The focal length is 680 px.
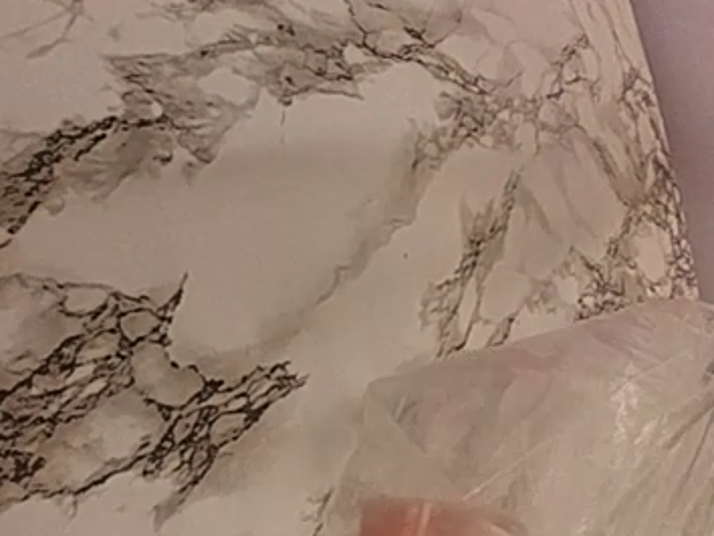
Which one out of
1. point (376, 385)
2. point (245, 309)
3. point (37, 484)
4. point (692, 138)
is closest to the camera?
point (37, 484)

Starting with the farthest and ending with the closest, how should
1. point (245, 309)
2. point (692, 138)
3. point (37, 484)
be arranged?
1. point (692, 138)
2. point (245, 309)
3. point (37, 484)

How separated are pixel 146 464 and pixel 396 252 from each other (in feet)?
0.456

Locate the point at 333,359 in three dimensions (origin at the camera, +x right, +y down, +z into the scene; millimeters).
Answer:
(-8, 33, 246)

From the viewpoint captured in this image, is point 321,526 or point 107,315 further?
point 321,526

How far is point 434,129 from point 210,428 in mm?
180

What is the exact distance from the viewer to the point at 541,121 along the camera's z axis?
0.409 metres

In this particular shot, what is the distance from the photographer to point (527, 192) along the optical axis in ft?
1.242

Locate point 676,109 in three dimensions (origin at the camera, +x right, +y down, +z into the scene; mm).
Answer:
(343, -169, 663)

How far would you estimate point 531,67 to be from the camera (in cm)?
40.8

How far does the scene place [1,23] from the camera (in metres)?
0.165

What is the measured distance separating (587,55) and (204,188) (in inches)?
15.37

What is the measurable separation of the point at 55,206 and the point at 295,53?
118mm

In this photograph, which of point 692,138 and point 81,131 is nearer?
point 81,131

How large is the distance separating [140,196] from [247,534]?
4.36 inches

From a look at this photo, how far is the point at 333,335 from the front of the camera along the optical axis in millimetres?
248

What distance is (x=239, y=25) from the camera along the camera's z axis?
233 millimetres

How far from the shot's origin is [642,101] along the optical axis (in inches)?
23.12

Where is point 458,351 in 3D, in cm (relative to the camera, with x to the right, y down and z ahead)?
(4.6, 3.8, 30.6)

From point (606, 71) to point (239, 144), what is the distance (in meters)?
0.406

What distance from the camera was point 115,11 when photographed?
19.4 cm

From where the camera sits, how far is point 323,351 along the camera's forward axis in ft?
0.799

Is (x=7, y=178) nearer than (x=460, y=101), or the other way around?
(x=7, y=178)
